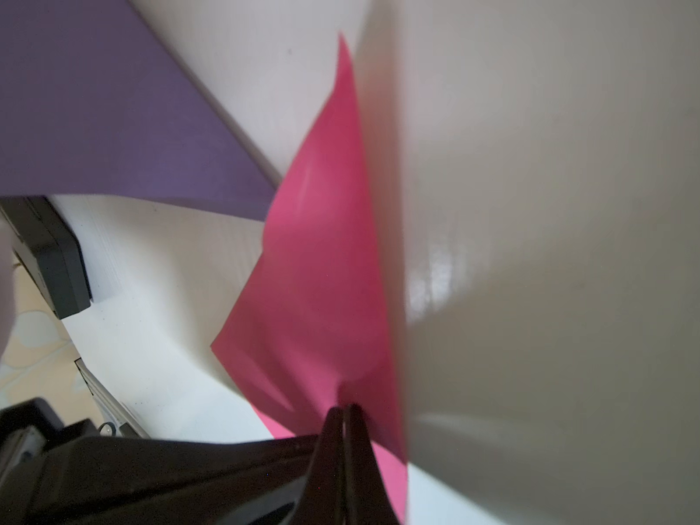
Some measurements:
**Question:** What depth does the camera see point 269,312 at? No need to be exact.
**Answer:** 10cm

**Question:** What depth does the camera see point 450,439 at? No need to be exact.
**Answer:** 7cm

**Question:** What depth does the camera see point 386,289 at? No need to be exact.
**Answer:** 7cm

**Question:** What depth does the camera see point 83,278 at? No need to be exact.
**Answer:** 24cm

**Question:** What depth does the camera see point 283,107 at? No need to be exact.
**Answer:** 6cm

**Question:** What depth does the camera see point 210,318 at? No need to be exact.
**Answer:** 13cm

